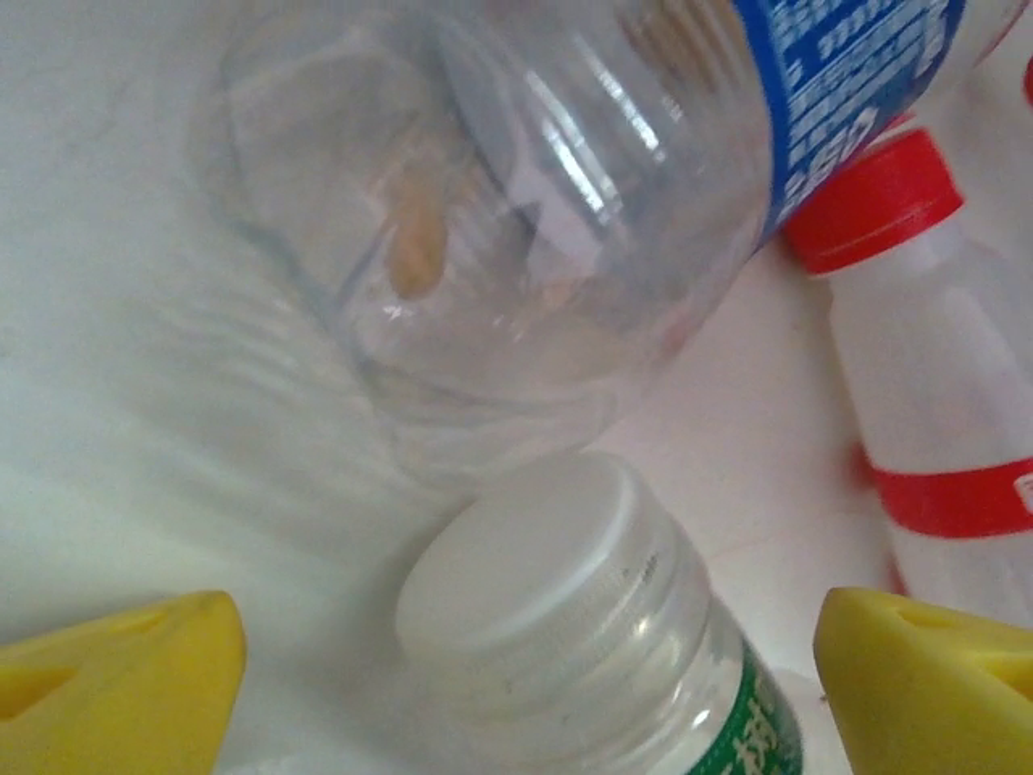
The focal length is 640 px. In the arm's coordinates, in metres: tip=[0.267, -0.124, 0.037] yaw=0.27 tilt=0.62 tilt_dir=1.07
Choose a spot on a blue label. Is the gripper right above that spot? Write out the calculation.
Blue label: pixel (843, 81)
Spot straight below the gripper: (527, 622)
Error right in the picture ≈ 0.021 m
Error up in the picture ≈ 0.068 m
Picture right, in the arm's axes = (cos(yaw), sin(yaw)) = (cos(0.27), sin(0.27)) = (0.964, 0.267)
Picture up, in the arm's axes = (-sin(yaw), cos(yaw)) = (-0.267, 0.964)
Move = error right × picture right + error up × picture up = 0.021 × (0.964, 0.267) + 0.068 × (-0.267, 0.964) = (0.002, 0.071) m
Goal = tip + move = (0.267, -0.124) + (0.002, 0.071) = (0.269, -0.053) m
Length of the move = √(0.002² + 0.071²) = 0.071 m
Lined up (within 0.02 m)? 0.071 ≥ 0.02, so no
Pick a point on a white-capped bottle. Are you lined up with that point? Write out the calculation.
White-capped bottle: pixel (565, 630)
Spot straight below the gripper: (527, 622)
Error right in the picture ≈ -0.005 m (measured parallel to the ground, though from here the point appears right of the landing spot)
Error up in the picture ≈ 0.005 m
Picture right, in the arm's axes = (cos(yaw), sin(yaw)) = (cos(0.27), sin(0.27)) = (0.964, 0.267)
Picture up, in the arm's axes = (-sin(yaw), cos(yaw)) = (-0.267, 0.964)
Move = error right × picture right + error up × picture up = -0.005 × (0.964, 0.267) + 0.005 × (-0.267, 0.964) = (-0.006, 0.003) m
Goal = tip + move = (0.267, -0.124) + (-0.006, 0.003) = (0.261, -0.121) m
Length of the move = √((-0.006)² + 0.003²) = 0.007 m
Lined up (within 0.02 m)? 0.007 < 0.02, so yes
